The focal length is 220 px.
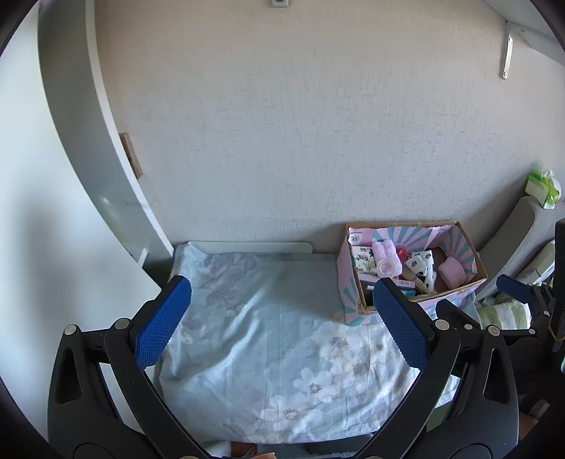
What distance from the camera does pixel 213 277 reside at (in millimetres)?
455

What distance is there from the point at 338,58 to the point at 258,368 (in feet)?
1.64

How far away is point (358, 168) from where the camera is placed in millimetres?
318

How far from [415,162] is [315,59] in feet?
0.75

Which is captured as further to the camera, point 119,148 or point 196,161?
point 196,161

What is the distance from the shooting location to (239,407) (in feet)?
0.95

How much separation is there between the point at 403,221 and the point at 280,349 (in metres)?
0.35

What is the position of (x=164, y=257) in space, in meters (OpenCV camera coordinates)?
(-0.265, 0.067, 0.430)

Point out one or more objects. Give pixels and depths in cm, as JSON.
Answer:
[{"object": "box", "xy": [411, 268], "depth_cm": 40.6}]

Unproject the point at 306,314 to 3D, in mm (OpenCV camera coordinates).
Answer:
(48, 177, 420)

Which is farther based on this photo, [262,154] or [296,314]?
[296,314]

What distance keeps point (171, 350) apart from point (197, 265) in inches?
7.77

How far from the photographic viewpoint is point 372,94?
224 mm

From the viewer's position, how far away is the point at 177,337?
1.160ft

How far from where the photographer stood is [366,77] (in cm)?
20.7

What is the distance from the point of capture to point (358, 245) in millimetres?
433

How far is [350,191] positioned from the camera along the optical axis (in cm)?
35.2
